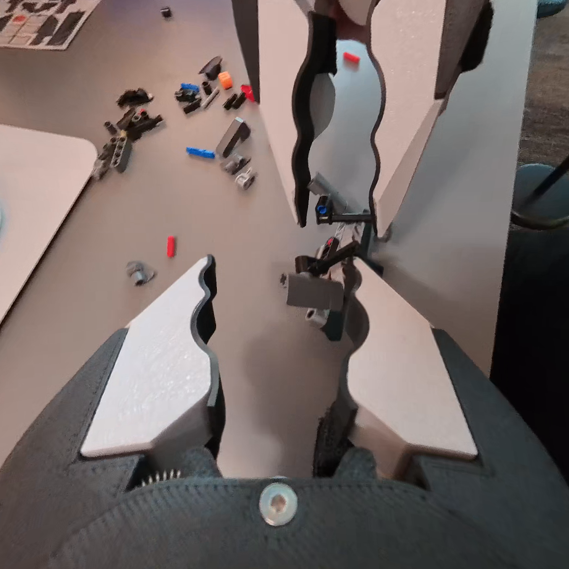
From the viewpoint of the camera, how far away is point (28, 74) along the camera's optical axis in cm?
31.5

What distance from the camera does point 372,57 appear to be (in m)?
0.121

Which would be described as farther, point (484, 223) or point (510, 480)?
point (484, 223)

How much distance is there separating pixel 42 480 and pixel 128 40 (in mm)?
401

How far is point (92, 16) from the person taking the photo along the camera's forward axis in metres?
0.340

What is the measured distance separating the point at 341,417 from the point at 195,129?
261 mm

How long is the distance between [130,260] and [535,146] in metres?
1.394

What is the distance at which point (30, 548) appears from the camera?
0.046 m

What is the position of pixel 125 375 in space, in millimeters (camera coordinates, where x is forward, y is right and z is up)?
(75, -39, -23)

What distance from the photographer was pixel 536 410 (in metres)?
0.181

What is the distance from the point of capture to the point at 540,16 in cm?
130.9

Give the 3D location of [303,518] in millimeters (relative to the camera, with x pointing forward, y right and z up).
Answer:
(47, 3, -36)

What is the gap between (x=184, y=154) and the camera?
0.251m

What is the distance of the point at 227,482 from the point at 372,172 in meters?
0.219

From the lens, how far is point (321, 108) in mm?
171

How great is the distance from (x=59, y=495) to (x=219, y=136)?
256mm

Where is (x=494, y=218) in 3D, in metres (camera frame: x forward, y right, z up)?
(0.199, 0.134, 0.042)

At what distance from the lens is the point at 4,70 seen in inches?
12.68

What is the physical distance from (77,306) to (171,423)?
0.189 meters

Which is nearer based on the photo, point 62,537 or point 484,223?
point 62,537
